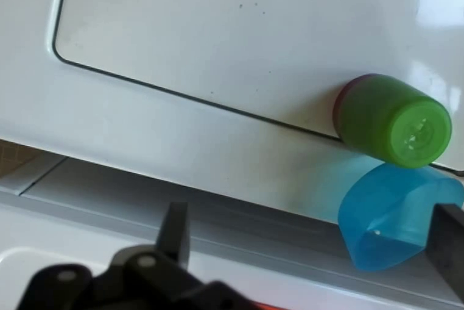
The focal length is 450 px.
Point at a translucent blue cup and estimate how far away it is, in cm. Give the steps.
Pixel: (386, 209)
Edges: (352, 259), (430, 168)
Size in pixels = sqrt((430 - 352)^2 + (259 - 168)^2) = 120 px
Physical size ≈ 10.4 cm
Distance = focal length * physical size / size in pixels = 450 * 10.4 / 120 = 39.0 cm
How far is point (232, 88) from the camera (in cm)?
42.7
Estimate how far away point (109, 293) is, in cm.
11.1
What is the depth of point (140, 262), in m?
0.114
